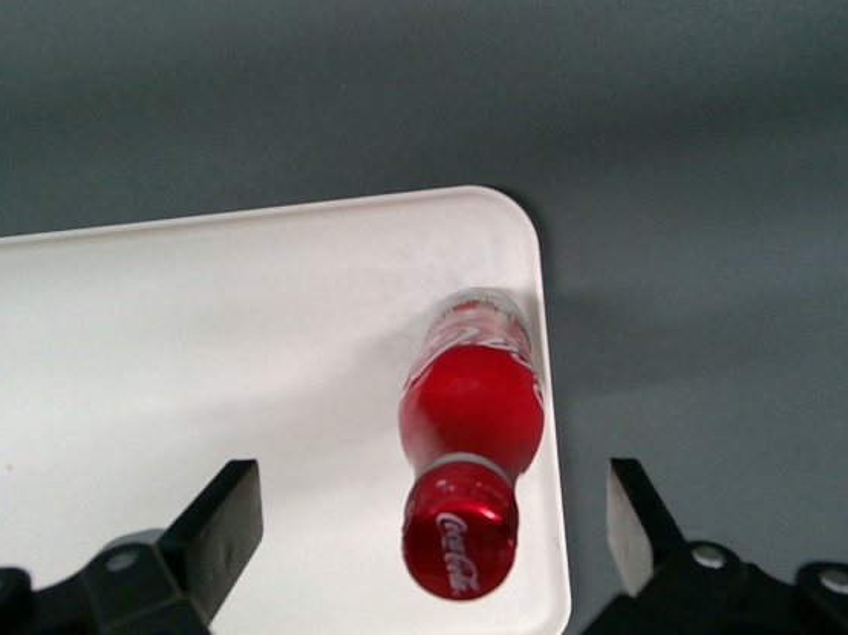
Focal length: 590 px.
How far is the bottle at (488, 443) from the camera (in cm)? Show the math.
True span ≈ 4.5 cm
Opposite edges: (401, 443), (538, 443)
Span in the image = 538 − 401 = 137 px
Distance = focal length × true span ÷ span in the image = 590 × 4.5 ÷ 137 = 19.4 cm
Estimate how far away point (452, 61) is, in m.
0.292
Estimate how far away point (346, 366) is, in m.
0.313
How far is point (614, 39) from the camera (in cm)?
28.9
